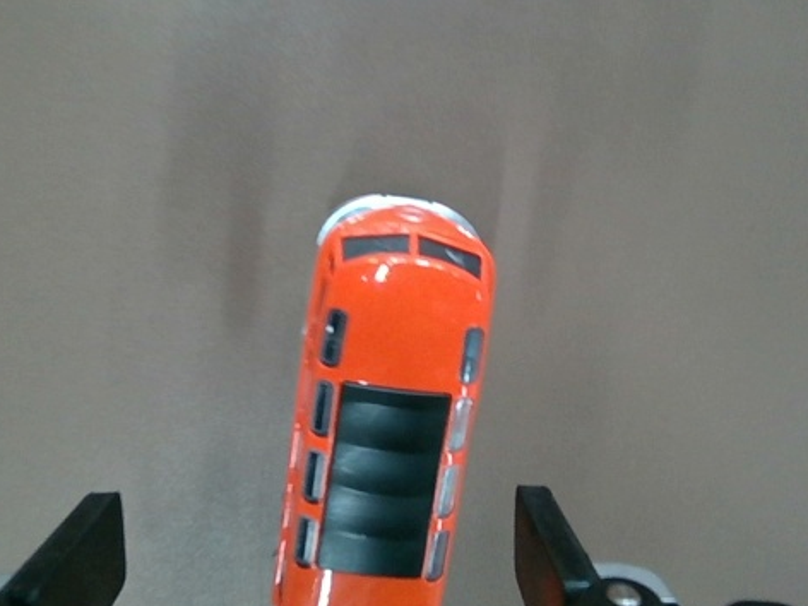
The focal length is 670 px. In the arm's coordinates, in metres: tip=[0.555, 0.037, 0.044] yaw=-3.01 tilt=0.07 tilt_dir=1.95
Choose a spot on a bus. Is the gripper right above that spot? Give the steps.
Bus: pixel (391, 433)
Going straight down, the gripper lands at: (323, 503)
Error right in the picture: about 0.017 m
Error up in the picture: about 0.022 m
Picture right, in the arm's axes = (cos(yaw), sin(yaw)) = (cos(-3.01), sin(-3.01)) = (-0.991, -0.131)
Picture up, in the arm's axes = (-sin(yaw), cos(yaw)) = (0.131, -0.991)
Move = error right * picture right + error up * picture up = 0.017 * (-0.991, -0.131) + 0.022 * (0.131, -0.991) = (-0.014, -0.024) m
New position = tip + move = (0.555, 0.037) + (-0.014, -0.024) = (0.541, 0.013) m
Distance to move = sqrt((-0.014)^2 + (-0.024)^2) = 0.028 m
Lined up (within 0.02 m)? 0.028 >= 0.02, so no
